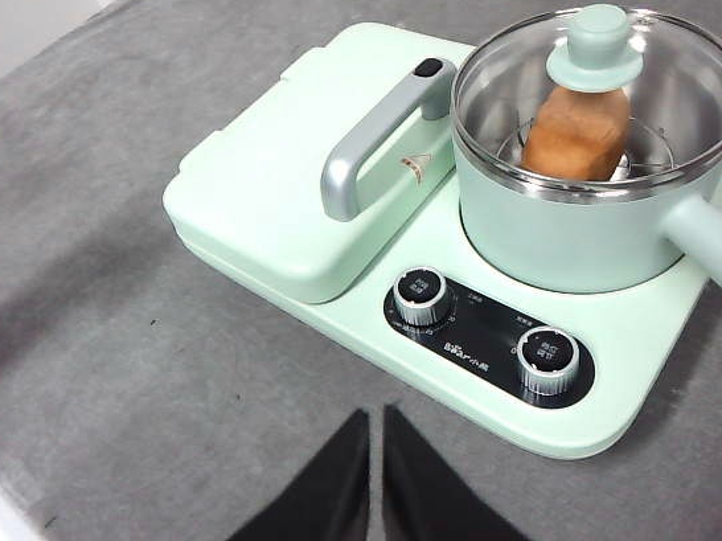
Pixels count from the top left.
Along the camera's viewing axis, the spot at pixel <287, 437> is 0.404 meters out.
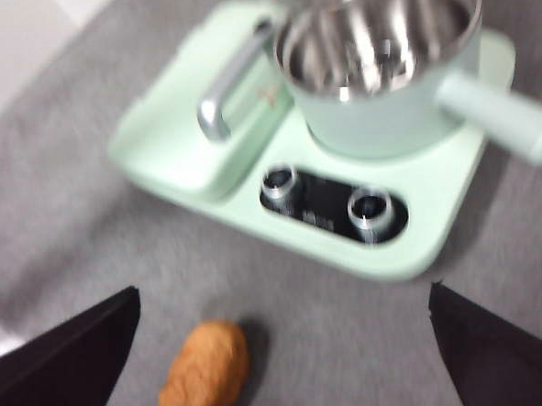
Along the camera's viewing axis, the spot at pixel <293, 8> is 0.348 meters out.
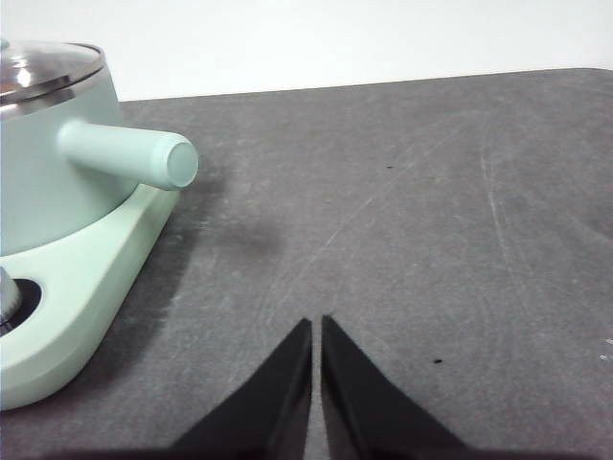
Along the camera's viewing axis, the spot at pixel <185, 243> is 0.360 meters out.
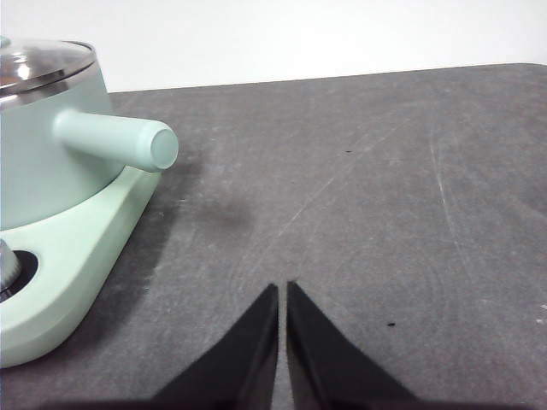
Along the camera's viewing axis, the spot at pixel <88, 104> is 0.278 meters out.
